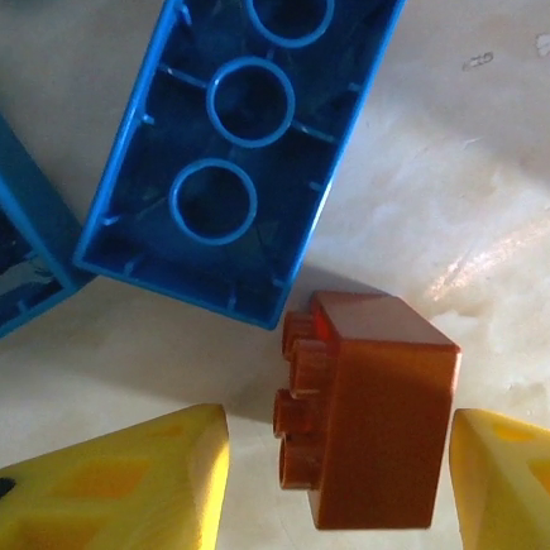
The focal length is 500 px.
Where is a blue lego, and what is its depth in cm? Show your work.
Location: (269, 43)
Endpoints: (143, 64), (346, 141)
Span in the image = sqrt((346 - 143)**2 + (141 - 64)**2) = 217 px
Real span ~ 3.1 cm
Distance = focal length * real span / span in the image = 500 * 3.1 / 217 = 7.1 cm
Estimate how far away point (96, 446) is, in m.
0.074
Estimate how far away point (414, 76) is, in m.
0.099
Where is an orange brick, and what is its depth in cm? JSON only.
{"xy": [362, 416], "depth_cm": 7.4}
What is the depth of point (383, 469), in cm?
7.6
